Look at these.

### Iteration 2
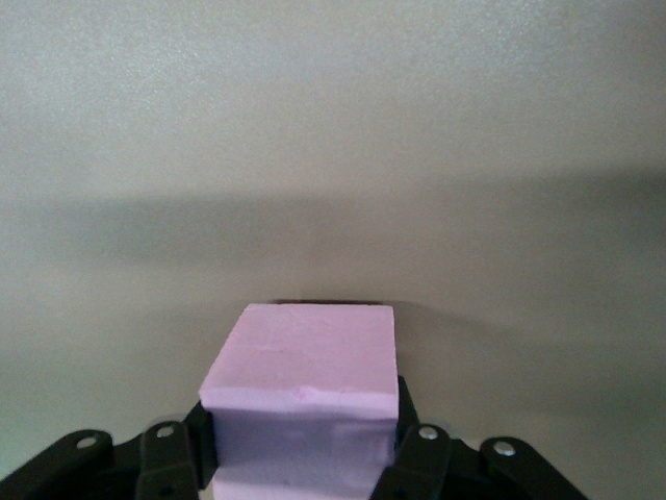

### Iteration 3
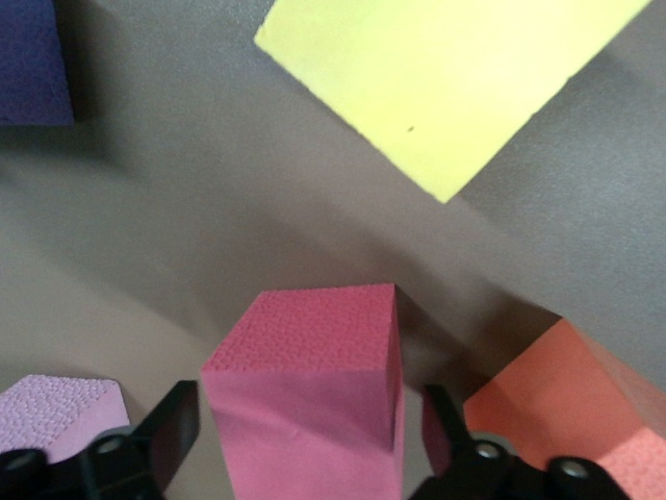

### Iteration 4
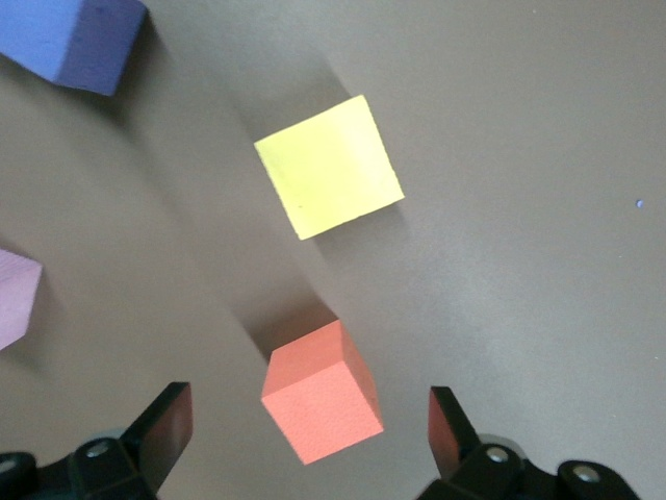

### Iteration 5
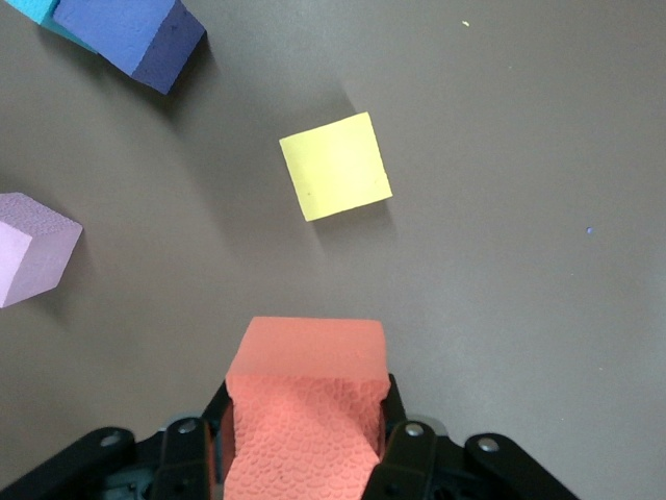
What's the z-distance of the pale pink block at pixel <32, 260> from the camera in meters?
About 0.303 metres.
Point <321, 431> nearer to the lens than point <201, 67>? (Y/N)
Y.
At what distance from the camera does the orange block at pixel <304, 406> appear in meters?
About 0.133 metres.
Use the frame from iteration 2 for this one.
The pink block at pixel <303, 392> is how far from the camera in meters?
About 0.118 metres.
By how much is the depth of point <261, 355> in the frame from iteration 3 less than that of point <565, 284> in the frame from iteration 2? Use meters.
0.036 metres.
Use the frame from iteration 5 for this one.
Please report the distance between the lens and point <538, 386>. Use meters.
About 0.368 metres.
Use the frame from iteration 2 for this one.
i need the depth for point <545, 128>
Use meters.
About 0.149 metres.
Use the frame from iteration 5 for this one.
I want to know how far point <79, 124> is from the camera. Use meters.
About 0.329 metres.
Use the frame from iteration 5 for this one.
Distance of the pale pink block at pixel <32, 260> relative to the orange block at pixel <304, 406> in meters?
About 0.282 metres.
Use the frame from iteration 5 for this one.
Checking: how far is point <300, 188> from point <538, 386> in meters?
About 0.283 metres.
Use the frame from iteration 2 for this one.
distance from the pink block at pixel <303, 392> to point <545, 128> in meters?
About 0.128 metres.
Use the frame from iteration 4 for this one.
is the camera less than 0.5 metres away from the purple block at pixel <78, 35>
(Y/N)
Y.
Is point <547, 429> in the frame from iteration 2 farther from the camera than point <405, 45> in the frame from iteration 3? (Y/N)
Y.
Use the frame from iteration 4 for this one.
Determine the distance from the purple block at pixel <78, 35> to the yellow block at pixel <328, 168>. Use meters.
About 0.145 metres.
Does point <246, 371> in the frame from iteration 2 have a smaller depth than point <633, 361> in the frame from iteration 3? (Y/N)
Y.
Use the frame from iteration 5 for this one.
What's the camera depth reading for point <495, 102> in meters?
About 0.322 metres.
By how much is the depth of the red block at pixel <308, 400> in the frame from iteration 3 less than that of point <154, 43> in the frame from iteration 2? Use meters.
0.033 metres.
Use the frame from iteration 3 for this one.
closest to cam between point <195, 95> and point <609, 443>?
Point <609, 443>.
